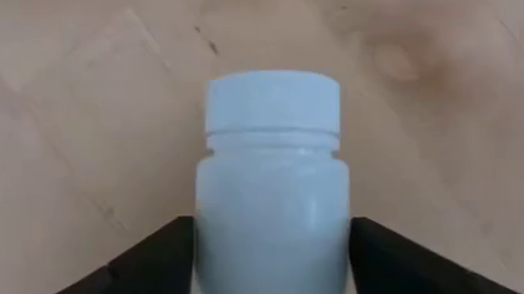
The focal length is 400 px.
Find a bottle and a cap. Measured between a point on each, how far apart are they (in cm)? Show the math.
Bottle: pixel (271, 184), depth ≈ 9.2 cm
Cap: pixel (258, 100), depth ≈ 9.3 cm
Gap in the image plane ≈ 2.0 cm
Depth gap = 9.3 − 9.2 = 0.1 cm
Distance = √(gap in the image plane² + depth gap²) = √(2.0² + 0.1²) = 2.0 cm
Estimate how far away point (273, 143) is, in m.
0.093
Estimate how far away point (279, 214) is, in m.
0.092
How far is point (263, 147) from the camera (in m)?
0.093
